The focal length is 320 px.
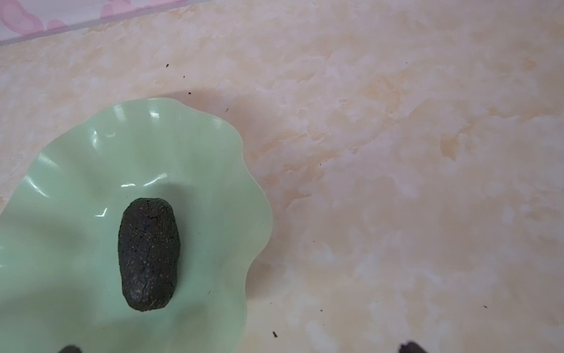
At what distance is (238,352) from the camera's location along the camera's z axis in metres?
0.25

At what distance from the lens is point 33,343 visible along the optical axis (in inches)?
8.24

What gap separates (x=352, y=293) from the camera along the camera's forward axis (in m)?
0.26

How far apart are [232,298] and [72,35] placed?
1.387 ft

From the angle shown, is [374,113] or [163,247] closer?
[163,247]

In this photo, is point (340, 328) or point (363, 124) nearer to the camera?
point (340, 328)

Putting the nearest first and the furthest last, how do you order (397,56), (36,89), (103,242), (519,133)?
(103,242)
(519,133)
(397,56)
(36,89)

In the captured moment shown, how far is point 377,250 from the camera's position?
10.78 inches

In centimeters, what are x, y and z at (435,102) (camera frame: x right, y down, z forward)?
(14.0, -6.5, 32.6)

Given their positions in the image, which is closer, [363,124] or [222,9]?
[363,124]

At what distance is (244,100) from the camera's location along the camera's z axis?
0.35 meters

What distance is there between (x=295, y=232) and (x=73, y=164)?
20.9 centimetres

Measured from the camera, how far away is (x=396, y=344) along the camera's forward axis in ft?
0.81

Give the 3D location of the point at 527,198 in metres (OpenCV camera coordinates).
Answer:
(0.188, 0.016, 0.284)

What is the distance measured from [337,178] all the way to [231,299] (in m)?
0.14

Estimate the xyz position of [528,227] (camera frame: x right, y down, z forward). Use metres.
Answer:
(0.183, 0.036, 0.274)

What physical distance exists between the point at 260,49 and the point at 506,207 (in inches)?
10.69

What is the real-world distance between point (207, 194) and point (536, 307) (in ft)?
0.84

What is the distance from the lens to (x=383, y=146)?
12.25 inches

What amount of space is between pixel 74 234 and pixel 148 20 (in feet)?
0.93

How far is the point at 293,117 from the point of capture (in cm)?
33.3

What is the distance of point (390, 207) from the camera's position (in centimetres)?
28.7

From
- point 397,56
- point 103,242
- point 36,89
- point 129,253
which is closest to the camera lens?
point 129,253
